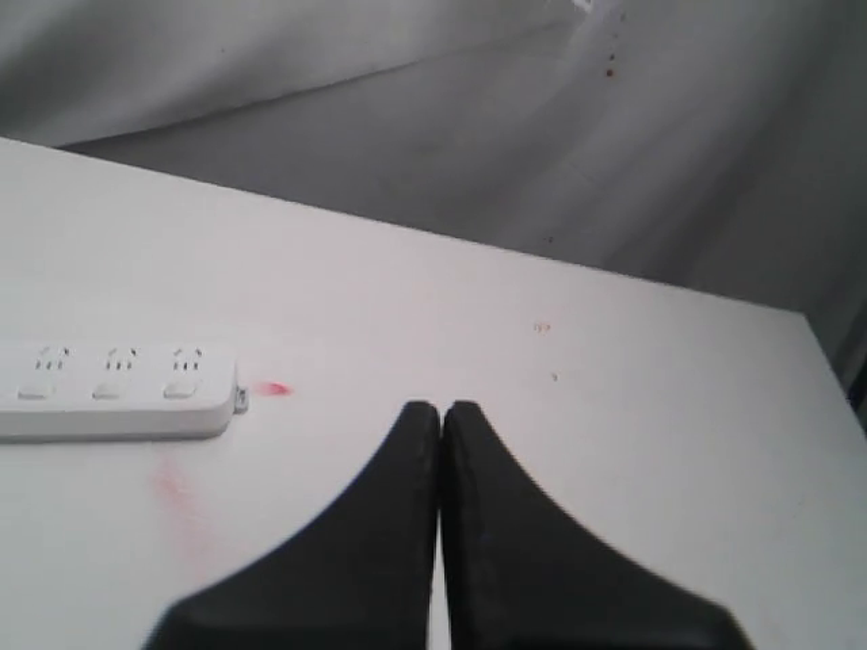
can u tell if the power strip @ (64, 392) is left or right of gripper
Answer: Left.
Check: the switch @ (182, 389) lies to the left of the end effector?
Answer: Yep.
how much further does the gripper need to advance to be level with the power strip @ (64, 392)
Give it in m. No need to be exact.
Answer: 0.28 m.
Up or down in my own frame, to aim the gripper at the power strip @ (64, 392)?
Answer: Down.
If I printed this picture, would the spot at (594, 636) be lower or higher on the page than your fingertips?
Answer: Lower.
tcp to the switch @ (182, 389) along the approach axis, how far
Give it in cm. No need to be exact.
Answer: 29 cm.
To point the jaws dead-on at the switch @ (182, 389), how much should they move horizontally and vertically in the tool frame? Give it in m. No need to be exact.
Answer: 0.16 m left / 0.14 m down.
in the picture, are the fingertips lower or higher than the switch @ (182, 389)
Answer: Lower.
